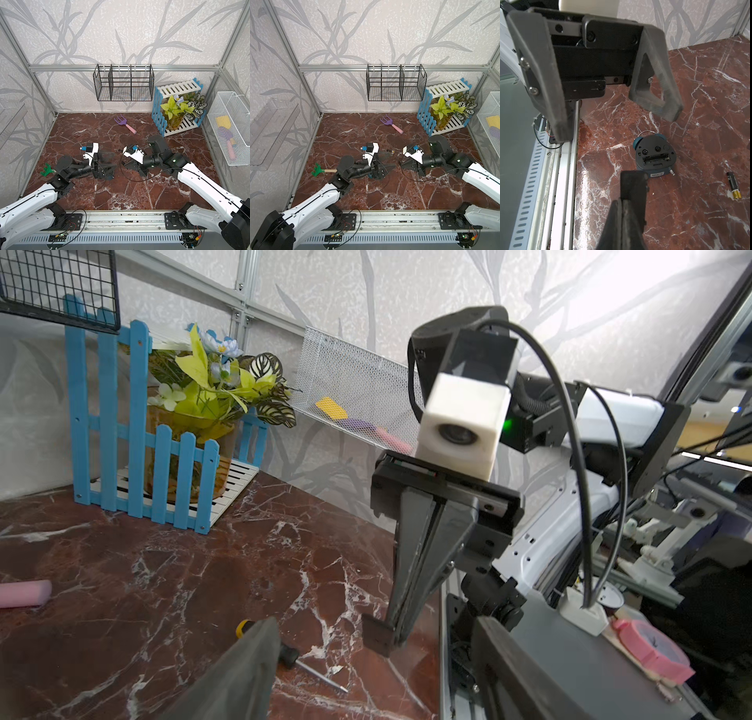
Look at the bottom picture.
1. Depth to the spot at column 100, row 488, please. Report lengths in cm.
Approx. 45.2 centimetres
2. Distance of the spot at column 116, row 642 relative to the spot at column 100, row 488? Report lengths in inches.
Approx. 11.3 inches
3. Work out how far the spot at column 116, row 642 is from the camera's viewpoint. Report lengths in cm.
Approx. 29.8 centimetres
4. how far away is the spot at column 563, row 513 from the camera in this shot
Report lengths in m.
Approx. 0.396 metres
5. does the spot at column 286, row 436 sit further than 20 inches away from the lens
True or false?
True
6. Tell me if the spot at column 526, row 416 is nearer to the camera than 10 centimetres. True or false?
False
